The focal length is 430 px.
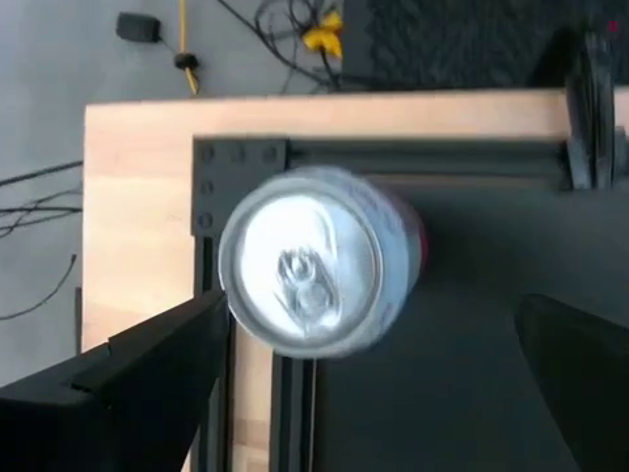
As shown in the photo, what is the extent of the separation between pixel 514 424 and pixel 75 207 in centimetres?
136.9

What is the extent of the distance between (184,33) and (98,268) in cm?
104.1

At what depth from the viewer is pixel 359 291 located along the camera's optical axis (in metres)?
0.13

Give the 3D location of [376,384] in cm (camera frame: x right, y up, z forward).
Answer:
(3.8, -9.0, 25.4)

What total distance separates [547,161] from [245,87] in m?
1.01

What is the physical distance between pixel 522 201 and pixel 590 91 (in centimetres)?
6.3

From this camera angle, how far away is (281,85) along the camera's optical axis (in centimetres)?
107.4

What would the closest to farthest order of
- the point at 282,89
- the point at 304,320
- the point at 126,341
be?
1. the point at 126,341
2. the point at 304,320
3. the point at 282,89

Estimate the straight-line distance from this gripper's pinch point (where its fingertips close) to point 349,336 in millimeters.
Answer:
23

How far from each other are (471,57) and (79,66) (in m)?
1.24

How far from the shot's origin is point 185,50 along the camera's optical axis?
45.71 inches

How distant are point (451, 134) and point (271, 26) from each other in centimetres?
97.0

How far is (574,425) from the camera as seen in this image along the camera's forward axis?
8.1 cm

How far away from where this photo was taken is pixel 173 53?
3.852ft

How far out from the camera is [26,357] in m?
1.41

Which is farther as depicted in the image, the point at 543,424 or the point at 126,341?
the point at 543,424

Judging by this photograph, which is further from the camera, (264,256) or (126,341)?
(264,256)

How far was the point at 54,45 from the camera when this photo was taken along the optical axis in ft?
4.30

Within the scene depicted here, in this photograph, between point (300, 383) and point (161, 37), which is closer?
point (300, 383)

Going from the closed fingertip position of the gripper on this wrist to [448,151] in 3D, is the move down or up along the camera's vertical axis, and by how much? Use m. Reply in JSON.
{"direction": "up", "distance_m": 0.065}

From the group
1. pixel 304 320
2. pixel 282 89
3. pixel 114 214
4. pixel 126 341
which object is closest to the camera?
pixel 126 341

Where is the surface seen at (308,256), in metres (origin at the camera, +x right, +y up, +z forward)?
(-0.002, -0.006, 0.131)

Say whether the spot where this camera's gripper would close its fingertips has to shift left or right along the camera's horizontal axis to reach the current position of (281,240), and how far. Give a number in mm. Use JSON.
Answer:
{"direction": "left", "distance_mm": 26}

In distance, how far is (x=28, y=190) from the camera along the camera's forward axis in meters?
1.37

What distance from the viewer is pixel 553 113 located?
0.21 meters

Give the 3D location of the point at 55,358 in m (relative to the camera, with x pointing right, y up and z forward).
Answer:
(-0.816, -0.388, 1.365)

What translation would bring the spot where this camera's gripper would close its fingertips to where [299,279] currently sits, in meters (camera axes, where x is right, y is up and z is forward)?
(-0.020, 0.007, 0.023)
